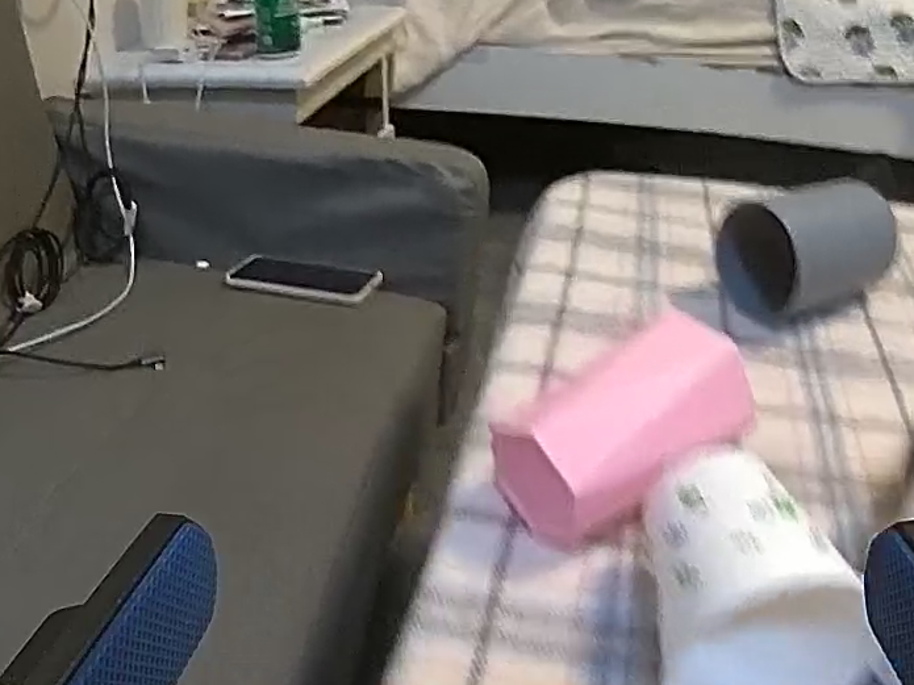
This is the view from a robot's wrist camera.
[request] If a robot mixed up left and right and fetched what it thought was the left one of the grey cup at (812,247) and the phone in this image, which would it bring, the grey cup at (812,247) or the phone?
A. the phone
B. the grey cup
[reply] B
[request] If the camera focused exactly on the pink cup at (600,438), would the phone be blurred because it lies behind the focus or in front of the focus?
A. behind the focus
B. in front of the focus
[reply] A
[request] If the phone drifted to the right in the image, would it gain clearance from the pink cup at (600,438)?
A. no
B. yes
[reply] A
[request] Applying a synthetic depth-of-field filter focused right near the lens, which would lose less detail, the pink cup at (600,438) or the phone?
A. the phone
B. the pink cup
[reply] B
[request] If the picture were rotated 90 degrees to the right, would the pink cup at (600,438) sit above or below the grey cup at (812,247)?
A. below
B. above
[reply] B
